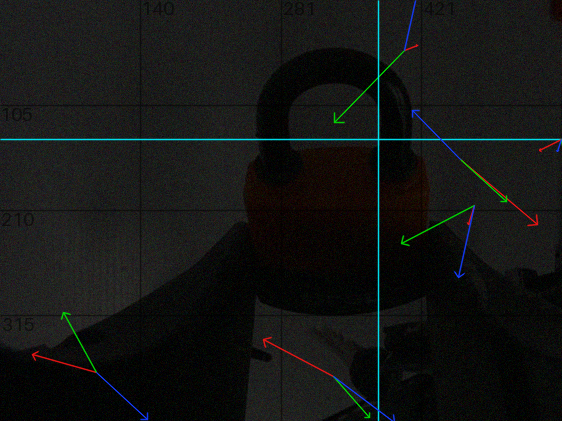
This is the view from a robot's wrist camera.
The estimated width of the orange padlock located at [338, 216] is 4.3 centimeters.
